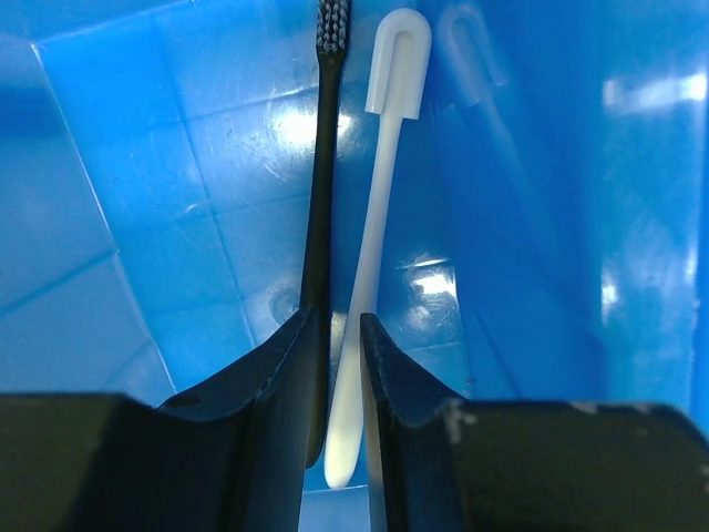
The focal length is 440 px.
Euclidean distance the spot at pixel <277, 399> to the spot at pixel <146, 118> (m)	0.119
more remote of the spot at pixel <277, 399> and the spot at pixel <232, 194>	spot at pixel <232, 194>
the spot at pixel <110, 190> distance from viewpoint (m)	0.159
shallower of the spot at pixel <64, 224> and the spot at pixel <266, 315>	spot at pixel <64, 224>
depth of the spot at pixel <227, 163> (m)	0.154
